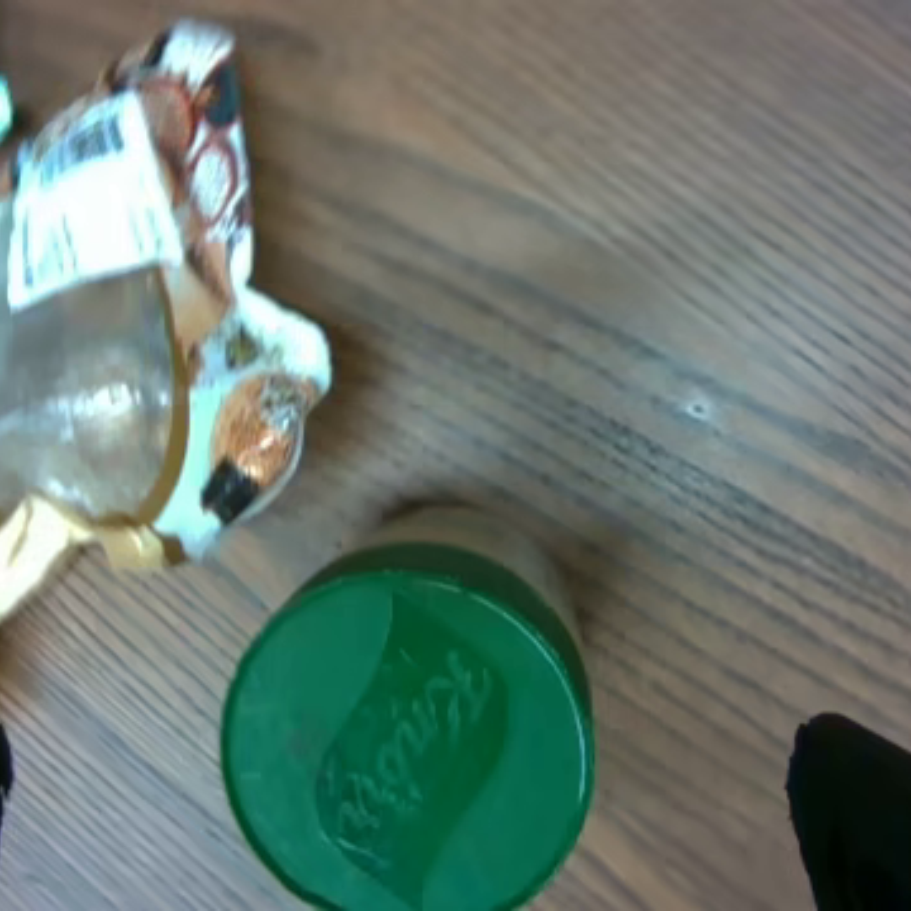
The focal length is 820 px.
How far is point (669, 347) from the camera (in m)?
0.214
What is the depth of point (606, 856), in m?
0.223
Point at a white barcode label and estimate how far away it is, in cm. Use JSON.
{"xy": [94, 218], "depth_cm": 18.7}
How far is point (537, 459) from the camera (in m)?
0.220
